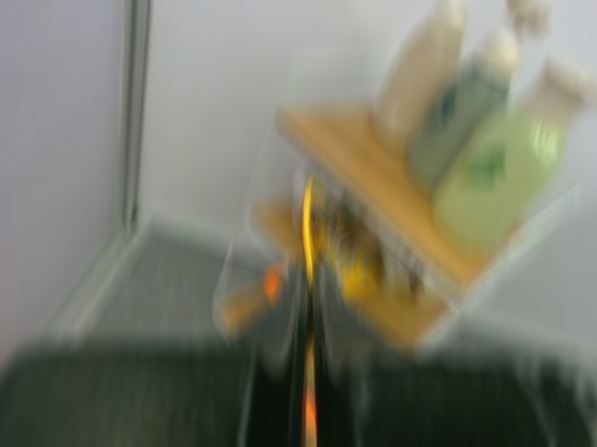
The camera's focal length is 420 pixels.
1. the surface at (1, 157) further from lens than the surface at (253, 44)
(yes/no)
no
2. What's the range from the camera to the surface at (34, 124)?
50.2 centimeters
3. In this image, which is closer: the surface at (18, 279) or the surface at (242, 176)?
the surface at (18, 279)
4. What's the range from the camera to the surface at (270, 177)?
60.0 centimeters
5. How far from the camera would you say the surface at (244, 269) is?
85.7 centimeters
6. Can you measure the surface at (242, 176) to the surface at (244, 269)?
19.2 centimeters
